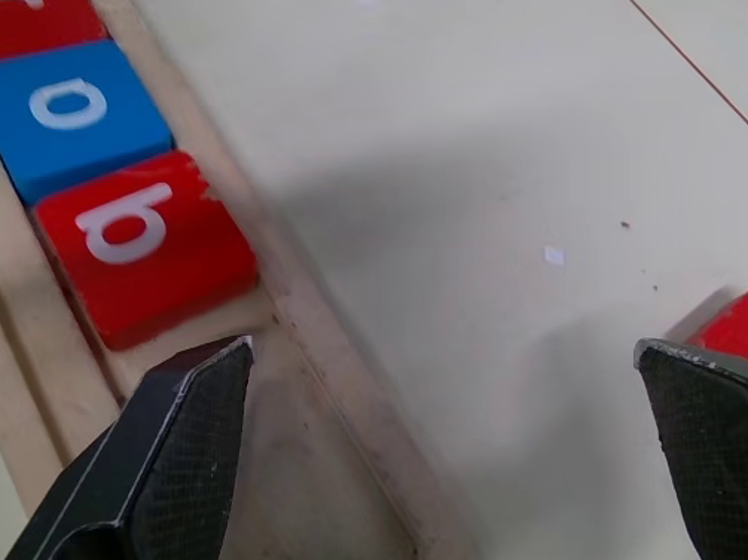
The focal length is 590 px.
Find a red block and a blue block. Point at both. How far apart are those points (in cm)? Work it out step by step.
Red block: at (150, 253), depth ≈ 10.9 cm
Blue block: at (69, 112), depth ≈ 11.9 cm
Difference across the image ≈ 3.7 cm
Depth difference = 11.9 − 10.9 = 1.0 cm
Straight-line distance = √(difference across the image² + depth difference²) = √(3.7² + 1.0²) = 3.8 cm
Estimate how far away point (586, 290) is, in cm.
13.9
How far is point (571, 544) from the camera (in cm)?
10.8
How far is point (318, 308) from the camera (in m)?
0.120
